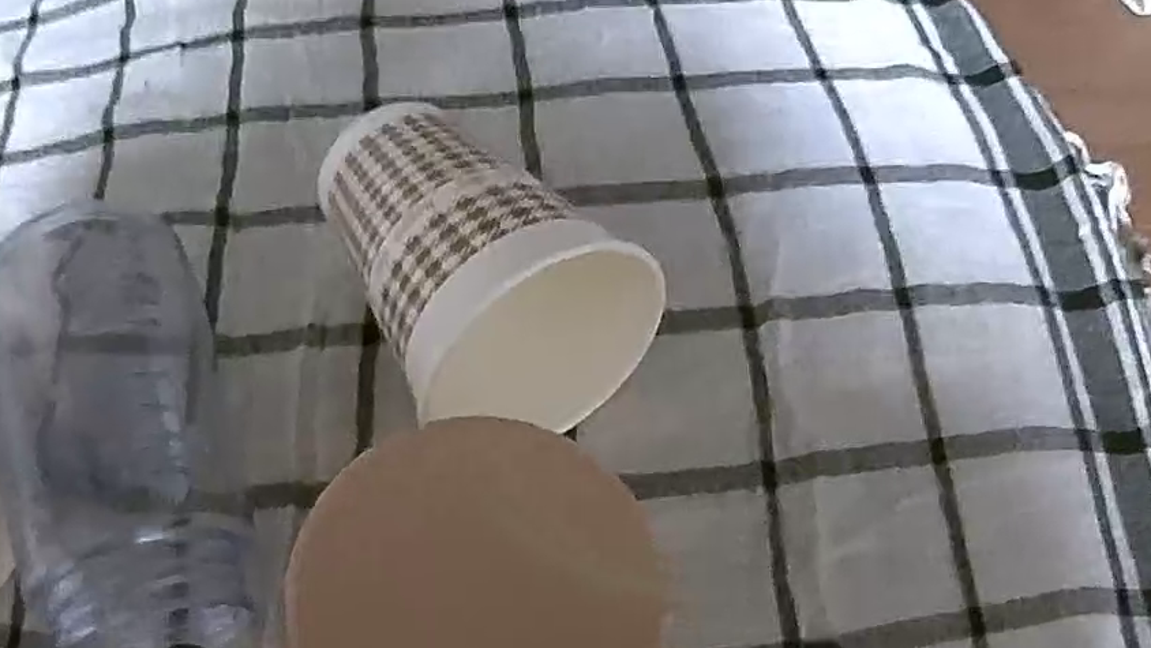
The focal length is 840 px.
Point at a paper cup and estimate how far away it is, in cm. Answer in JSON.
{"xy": [477, 257], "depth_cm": 19.2}
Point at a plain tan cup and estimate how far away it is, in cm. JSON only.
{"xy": [477, 584], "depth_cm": 12.1}
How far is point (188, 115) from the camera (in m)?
0.31
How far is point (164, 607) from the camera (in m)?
0.19
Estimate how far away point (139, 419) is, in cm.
19.3
